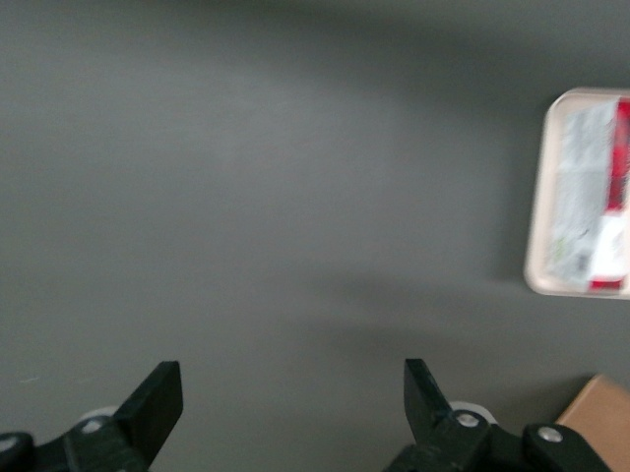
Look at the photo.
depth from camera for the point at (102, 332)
Approximately 56 cm
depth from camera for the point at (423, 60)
Approximately 49 cm
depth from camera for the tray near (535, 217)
Approximately 52 cm
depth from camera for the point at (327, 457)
Approximately 58 cm
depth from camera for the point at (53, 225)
Approximately 53 cm
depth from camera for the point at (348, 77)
Approximately 50 cm
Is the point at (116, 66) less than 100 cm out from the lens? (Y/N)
Y
